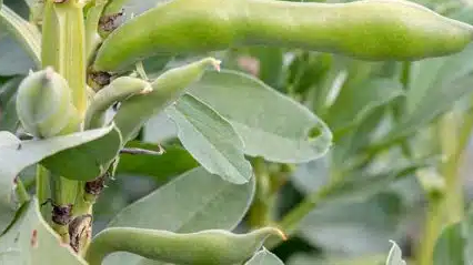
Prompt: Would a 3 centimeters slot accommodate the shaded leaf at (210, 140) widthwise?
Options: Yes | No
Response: Yes

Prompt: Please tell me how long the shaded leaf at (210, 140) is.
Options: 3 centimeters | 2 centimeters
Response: 3 centimeters

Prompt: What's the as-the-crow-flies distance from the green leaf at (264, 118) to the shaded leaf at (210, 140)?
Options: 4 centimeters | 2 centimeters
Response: 4 centimeters

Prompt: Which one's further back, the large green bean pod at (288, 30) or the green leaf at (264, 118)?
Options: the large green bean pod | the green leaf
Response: the green leaf

